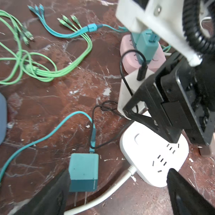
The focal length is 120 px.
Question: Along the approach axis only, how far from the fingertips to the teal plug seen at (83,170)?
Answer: 5.3 centimeters more.

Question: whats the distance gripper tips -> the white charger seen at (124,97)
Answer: Looks like 10.2 centimeters.

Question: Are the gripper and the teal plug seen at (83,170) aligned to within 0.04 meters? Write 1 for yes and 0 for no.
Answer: 0

